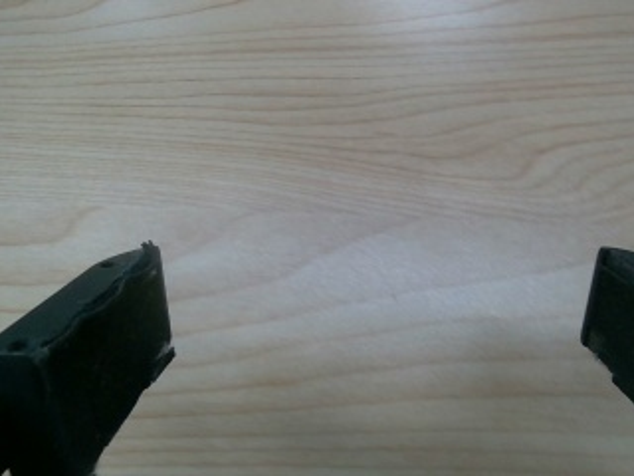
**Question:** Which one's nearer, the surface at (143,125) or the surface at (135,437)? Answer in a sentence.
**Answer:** That would be the surface at (135,437).

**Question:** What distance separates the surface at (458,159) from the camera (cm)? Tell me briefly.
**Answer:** Depth: 14.0 centimeters.

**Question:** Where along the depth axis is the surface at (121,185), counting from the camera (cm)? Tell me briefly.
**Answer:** Depth: 15.2 centimeters.

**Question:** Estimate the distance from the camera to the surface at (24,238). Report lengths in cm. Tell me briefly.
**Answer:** Depth: 15.1 centimeters.

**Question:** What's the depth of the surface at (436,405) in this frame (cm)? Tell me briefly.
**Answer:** Looks like 11.9 centimeters.

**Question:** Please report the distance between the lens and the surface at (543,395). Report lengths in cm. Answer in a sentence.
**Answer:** I'd estimate 11.6 centimeters.

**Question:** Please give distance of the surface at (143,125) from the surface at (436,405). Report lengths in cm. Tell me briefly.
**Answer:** 13.6 centimeters or so.

